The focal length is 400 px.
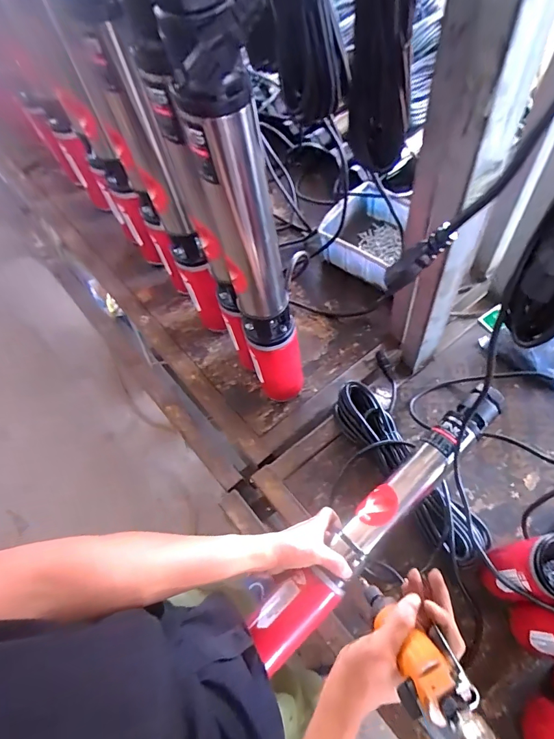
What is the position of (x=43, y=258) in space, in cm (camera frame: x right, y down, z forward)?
(-49.2, -21.9, 100.1)

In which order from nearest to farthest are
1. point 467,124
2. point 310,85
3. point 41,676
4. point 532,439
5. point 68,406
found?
point 41,676
point 467,124
point 310,85
point 532,439
point 68,406

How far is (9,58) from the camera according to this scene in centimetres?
84.2

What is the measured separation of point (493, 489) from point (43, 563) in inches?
24.55

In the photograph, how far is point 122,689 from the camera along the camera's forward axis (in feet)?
0.920

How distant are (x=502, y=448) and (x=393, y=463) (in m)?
0.202

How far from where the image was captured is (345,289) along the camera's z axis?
0.894m

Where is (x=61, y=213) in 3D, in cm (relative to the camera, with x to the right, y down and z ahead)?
(-47.1, -32.9, 105.3)

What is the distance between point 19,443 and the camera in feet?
6.738

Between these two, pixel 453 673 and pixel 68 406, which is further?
pixel 68 406

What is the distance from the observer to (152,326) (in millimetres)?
859

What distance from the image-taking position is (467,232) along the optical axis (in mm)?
483

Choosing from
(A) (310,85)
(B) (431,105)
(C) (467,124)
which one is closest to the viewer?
(C) (467,124)

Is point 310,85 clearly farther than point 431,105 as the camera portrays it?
Yes

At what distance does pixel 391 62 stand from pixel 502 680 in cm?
74.8

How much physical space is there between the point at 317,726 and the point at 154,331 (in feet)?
2.344

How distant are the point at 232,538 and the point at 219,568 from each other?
0.131 ft

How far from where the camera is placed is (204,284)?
82.0 centimetres

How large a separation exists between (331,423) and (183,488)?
1.139 meters

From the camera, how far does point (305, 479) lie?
0.656 m

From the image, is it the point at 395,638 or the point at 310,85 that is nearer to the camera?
the point at 395,638

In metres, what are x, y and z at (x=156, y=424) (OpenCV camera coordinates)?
(-0.486, 0.255, 1.738)

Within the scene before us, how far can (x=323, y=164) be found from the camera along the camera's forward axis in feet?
3.339
